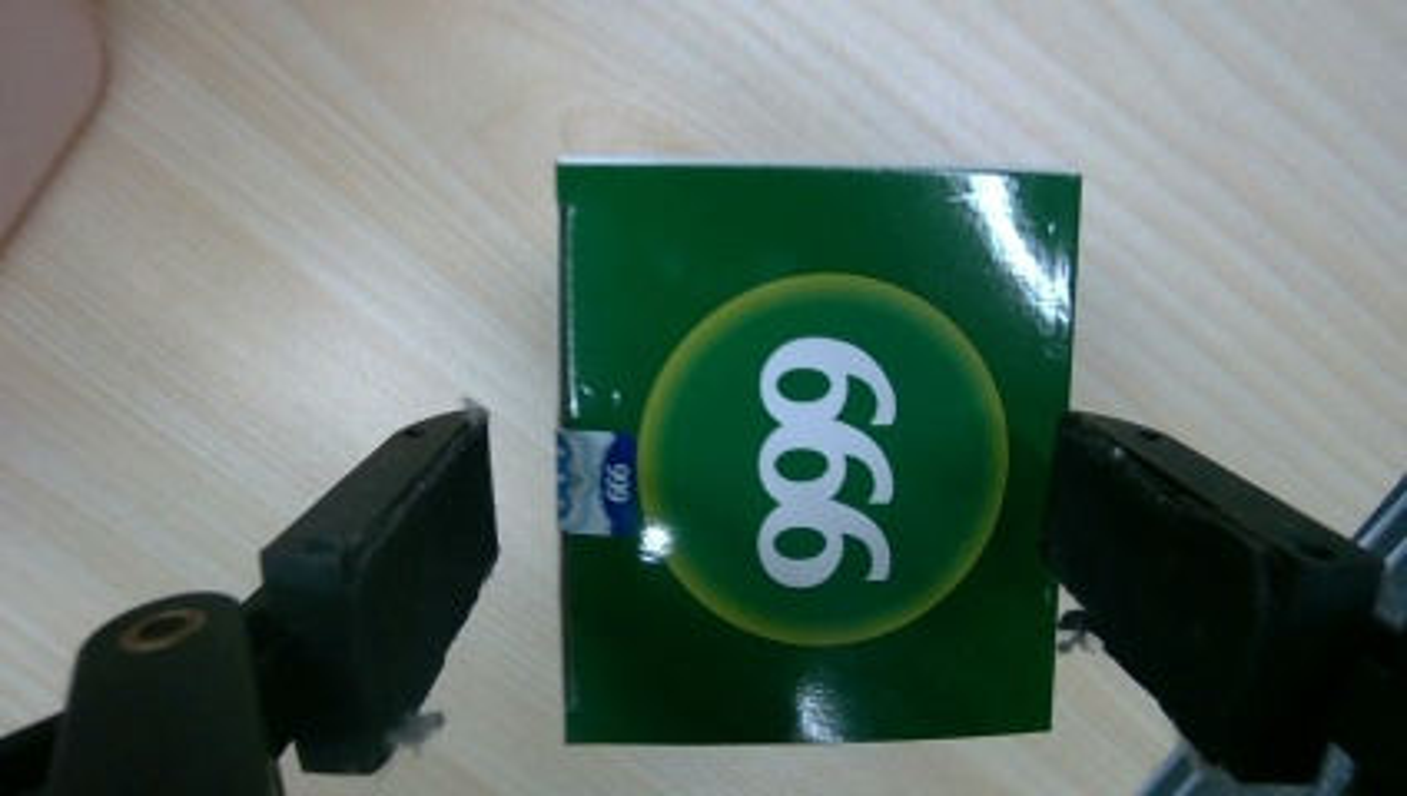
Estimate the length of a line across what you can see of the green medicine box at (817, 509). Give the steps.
Real size: about 8.3 cm
Edges: (817, 167), (817, 741)
Apparent size = 741 - 167 = 574 px
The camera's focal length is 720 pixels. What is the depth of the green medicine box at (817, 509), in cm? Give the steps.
Depth = focal length * real size / apparent size = 720 * 8.3 / 574 = 10.4 cm
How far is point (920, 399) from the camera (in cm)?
10.3
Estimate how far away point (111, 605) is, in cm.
17.8
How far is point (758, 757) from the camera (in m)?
0.189
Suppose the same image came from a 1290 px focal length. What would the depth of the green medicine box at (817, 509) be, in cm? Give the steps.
Depth = focal length * real size / apparent size = 1290 * 8.3 / 574 = 18.7 cm
